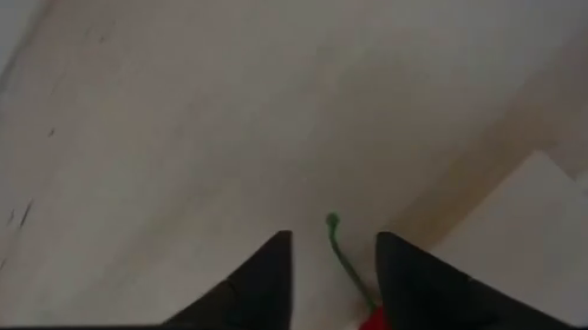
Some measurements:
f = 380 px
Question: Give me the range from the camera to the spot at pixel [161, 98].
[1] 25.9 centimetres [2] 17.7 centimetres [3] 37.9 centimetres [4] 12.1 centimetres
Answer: 4

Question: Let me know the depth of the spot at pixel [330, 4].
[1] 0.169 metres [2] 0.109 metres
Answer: 2

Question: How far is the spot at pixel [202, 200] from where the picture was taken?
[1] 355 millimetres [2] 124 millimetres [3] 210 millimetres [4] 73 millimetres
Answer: 2

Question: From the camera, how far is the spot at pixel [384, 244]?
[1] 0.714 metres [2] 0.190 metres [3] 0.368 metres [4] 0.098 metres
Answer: 4

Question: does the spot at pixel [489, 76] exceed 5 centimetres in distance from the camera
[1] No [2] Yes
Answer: 2

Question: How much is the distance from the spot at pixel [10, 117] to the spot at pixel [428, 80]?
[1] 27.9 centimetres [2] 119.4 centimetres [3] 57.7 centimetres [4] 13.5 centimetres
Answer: 4

